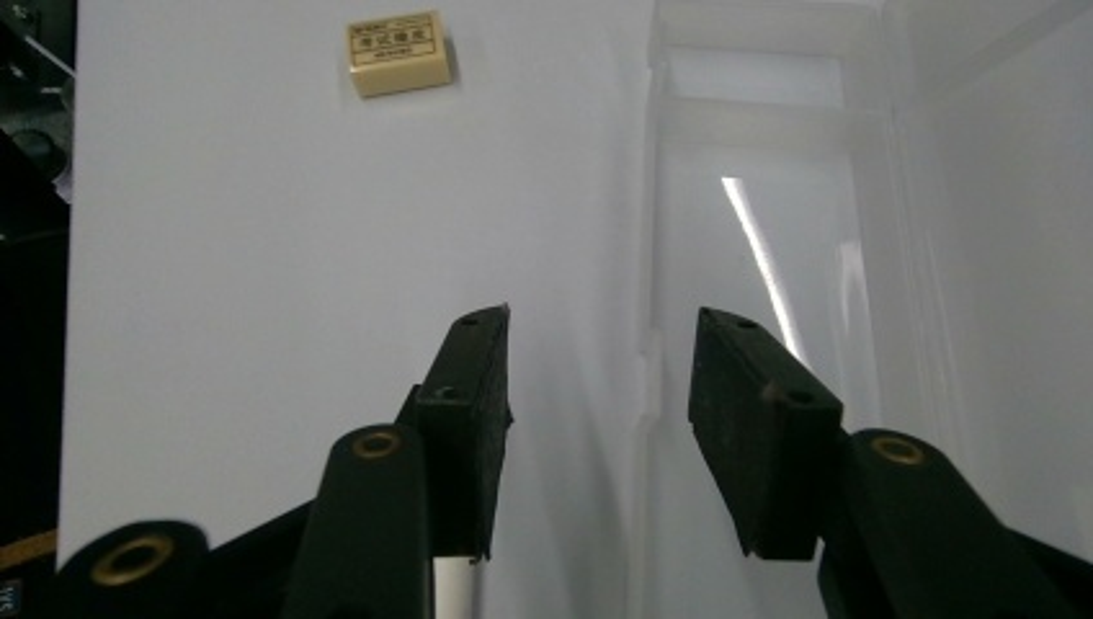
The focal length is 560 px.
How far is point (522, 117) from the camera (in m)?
0.190
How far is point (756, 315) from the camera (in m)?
0.164
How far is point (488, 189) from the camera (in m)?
0.180
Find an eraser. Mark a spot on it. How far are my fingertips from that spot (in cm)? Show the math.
Where the fingertips would meet: pixel (590, 342), depth ≈ 11.2 cm
Eraser: pixel (395, 45), depth ≈ 18.6 cm
Ahead = object depth - fingertip depth = 18.6 - 11.2 = 7.4 cm
Right of the fingertips ≈ -5.9 cm
Down from the fingertips ≈ -9.4 cm
Total distance = √(ahead² + right² + down²) = √(7.4² + (-5.9)² + (-9.4)²) = 13.3 cm
